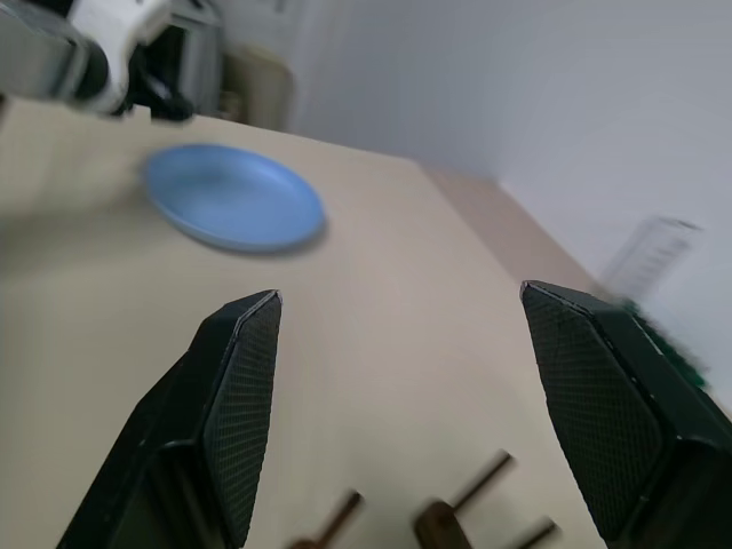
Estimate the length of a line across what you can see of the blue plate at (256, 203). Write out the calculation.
Physical span ~ 18.7 cm
Edge pixels: (146, 178), (323, 219)
Span in the image = sqrt((323 - 146)**2 + (219 - 178)**2) = 182 px
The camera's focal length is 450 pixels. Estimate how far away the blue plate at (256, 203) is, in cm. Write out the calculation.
Depth = focal length * physical span / span in the image = 450 * 18.7 / 182 = 46.2 cm
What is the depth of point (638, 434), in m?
0.06
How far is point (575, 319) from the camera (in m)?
0.08
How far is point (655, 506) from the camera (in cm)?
6.0
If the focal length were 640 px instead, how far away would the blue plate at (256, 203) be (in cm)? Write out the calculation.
Depth = focal length * physical span / span in the image = 640 * 18.7 / 182 = 65.8 cm
